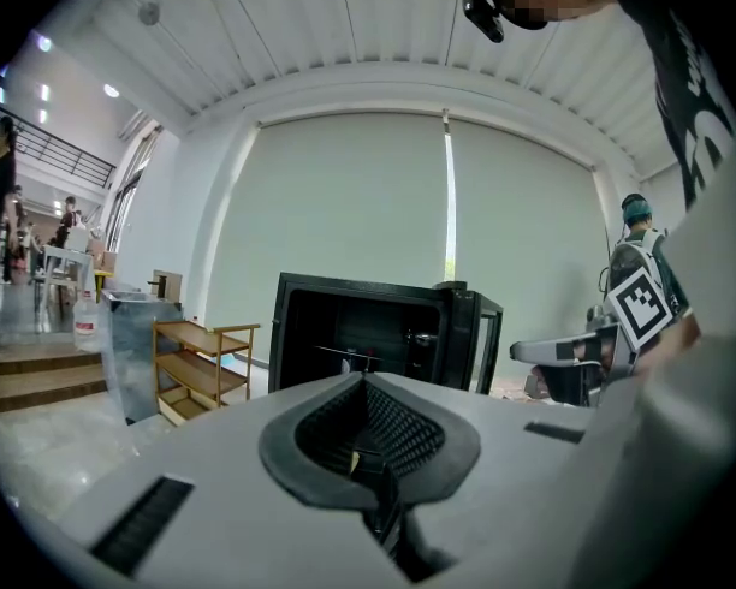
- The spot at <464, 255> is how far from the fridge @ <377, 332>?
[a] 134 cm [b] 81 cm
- b
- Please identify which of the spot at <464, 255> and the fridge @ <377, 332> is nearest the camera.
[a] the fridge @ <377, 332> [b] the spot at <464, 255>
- a
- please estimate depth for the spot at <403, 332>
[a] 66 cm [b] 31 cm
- a
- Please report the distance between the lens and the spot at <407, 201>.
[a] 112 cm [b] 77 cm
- a
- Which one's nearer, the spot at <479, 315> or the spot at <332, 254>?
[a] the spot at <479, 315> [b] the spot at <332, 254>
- a
